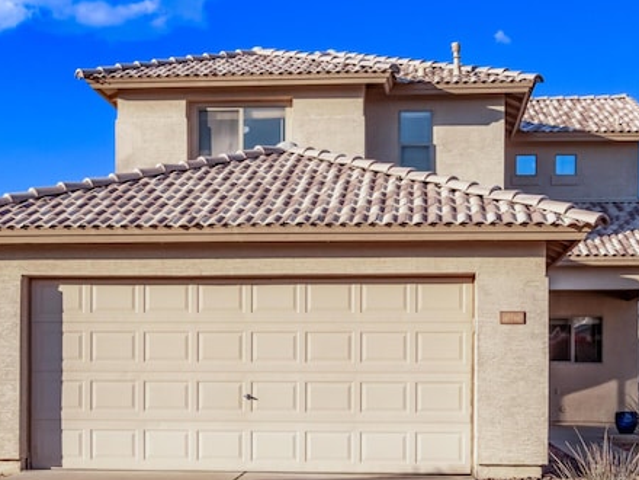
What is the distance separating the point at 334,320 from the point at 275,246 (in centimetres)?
129

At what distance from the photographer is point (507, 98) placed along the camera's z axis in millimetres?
17921

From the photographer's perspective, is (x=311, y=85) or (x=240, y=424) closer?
(x=240, y=424)

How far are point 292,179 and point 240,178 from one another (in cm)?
87

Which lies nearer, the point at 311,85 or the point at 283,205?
the point at 283,205

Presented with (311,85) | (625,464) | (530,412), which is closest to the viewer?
(625,464)

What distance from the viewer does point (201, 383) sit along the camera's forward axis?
11527 millimetres

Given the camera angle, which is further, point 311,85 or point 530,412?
point 311,85

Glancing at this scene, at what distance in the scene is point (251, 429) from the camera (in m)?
11.4

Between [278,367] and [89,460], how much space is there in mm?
2891

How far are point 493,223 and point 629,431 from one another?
339 inches

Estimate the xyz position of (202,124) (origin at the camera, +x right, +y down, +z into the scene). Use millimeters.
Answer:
(-2449, -2417, 17816)

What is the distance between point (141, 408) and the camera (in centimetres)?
1152

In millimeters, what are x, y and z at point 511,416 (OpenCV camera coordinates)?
(2492, 2285, 10924)

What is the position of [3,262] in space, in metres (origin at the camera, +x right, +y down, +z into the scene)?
(-4.35, 0.31, 11.65)

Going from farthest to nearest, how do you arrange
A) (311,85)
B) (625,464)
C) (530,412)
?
(311,85) → (530,412) → (625,464)

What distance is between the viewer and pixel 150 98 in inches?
698

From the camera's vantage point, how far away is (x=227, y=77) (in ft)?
56.1

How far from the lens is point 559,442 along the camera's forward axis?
15065 millimetres

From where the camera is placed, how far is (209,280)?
38.3 feet

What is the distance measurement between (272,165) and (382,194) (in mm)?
2617

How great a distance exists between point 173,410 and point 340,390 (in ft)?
7.55

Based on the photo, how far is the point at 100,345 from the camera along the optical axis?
1167 centimetres
